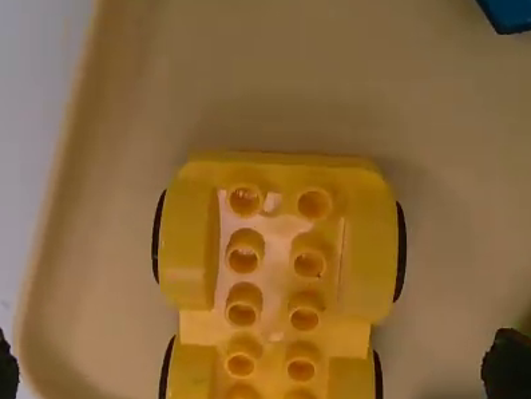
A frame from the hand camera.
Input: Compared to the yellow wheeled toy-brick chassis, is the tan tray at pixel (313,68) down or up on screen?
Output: up
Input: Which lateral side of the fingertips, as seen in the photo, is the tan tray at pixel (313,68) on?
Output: right
